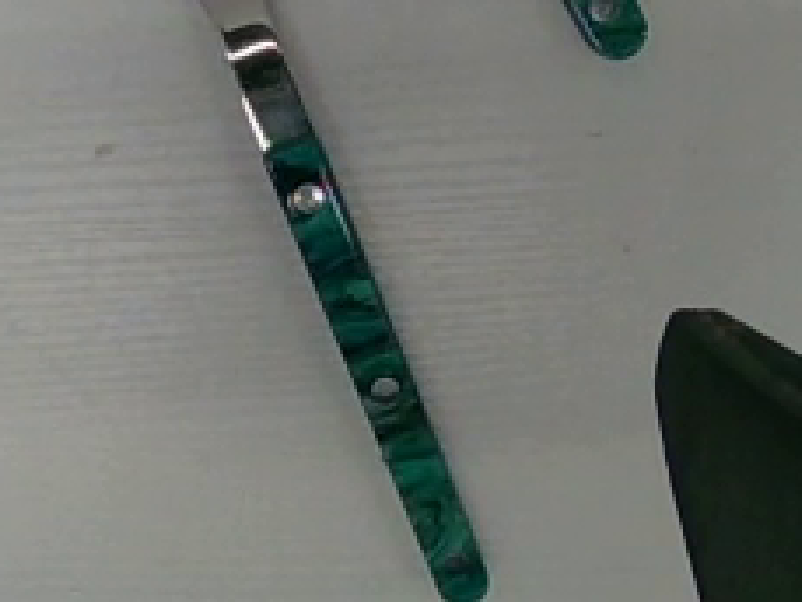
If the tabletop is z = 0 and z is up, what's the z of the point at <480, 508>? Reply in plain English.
It's 0.0in up.
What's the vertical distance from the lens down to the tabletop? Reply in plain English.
The camera is at 11.0in.
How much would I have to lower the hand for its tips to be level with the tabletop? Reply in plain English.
The drop is 5.4in.
